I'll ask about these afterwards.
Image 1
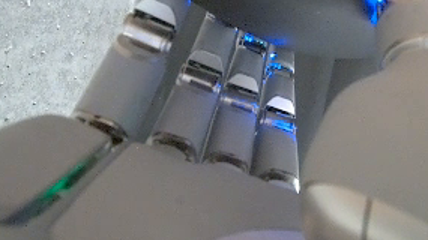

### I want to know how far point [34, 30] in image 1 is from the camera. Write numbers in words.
Fifty centimetres

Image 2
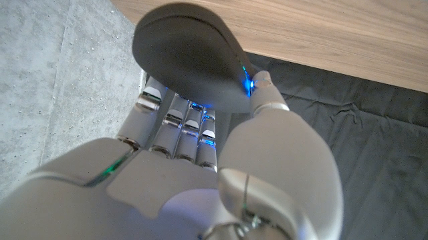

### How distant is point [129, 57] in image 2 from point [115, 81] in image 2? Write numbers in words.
Ten centimetres

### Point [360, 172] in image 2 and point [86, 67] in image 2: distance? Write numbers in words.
Ninety-six centimetres

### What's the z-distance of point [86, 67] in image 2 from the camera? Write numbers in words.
Thirty-nine centimetres

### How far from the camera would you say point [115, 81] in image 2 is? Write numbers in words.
Forty-nine centimetres

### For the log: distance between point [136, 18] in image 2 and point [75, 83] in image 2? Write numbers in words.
Twenty-four centimetres

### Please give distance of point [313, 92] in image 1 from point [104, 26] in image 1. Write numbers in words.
Thirty-eight centimetres

